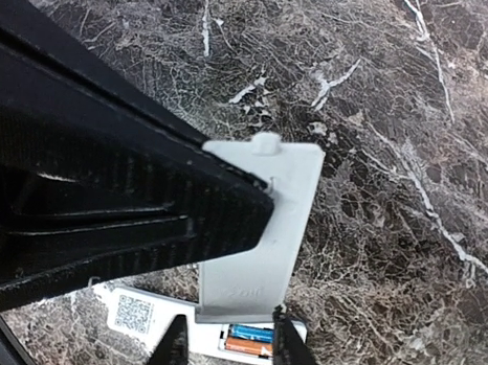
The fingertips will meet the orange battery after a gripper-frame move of 16 millimetres right, 143 millimetres down and 85 millimetres forward.
